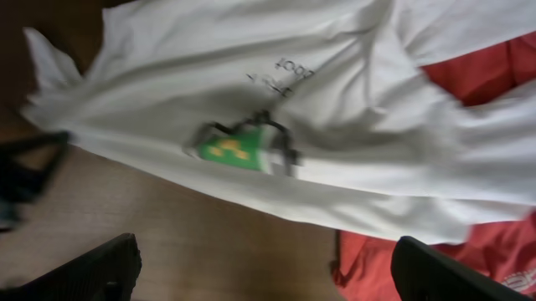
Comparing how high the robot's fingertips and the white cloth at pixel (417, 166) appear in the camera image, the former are lower.
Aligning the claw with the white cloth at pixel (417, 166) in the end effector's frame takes 152 millimetres right and 58 millimetres down.
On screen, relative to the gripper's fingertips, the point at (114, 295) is lower.
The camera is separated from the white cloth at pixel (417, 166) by 272 millimetres.
